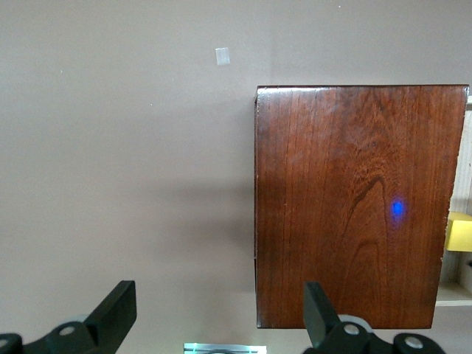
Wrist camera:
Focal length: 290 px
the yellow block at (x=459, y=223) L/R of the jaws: right
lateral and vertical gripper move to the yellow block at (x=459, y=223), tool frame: 0.343m to the right, 0.025m down
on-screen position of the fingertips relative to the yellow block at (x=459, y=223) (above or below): below
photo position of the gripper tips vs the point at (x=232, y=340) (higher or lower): higher
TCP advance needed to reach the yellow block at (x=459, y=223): 0.261m
